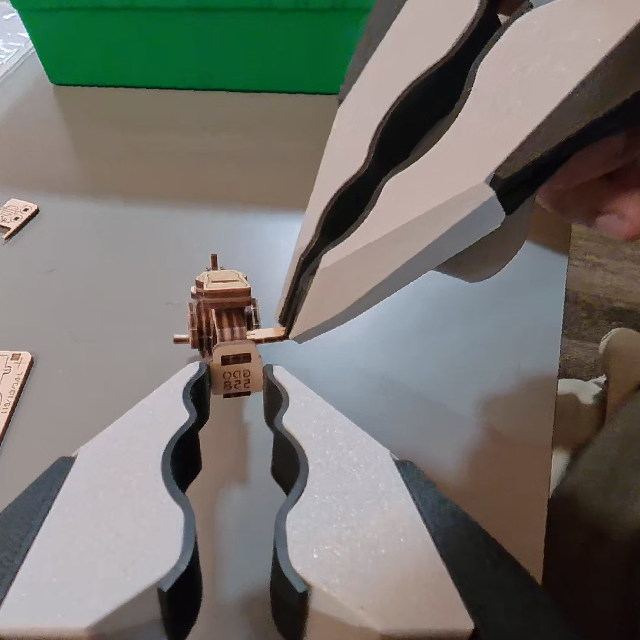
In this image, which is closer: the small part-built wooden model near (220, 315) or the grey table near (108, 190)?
Should be the small part-built wooden model.
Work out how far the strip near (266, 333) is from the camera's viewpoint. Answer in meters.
I'd say 0.153 m.
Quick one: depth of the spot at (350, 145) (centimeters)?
It's about 14.7 cm away.
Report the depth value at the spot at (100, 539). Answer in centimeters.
Roughly 6.6 cm from the viewpoint.
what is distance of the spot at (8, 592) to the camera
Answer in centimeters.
Its depth is about 5.5 cm.
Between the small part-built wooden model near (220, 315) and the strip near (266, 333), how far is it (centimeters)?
Somewhere around 1.6 cm.
